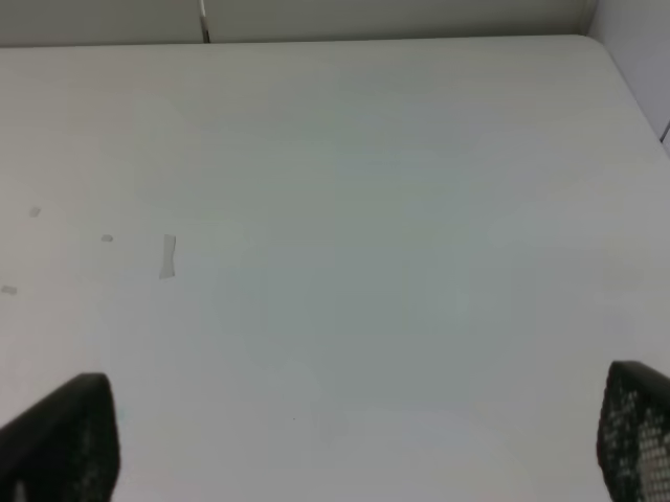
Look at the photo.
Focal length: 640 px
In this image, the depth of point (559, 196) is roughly 20.4 inches.
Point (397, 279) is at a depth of 18.1 inches.
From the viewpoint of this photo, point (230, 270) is 18.2 inches away.
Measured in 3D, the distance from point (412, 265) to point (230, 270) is 5.2 inches.
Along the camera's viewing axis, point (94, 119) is 22.4 inches out.
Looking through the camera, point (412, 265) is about 18.5 inches away.
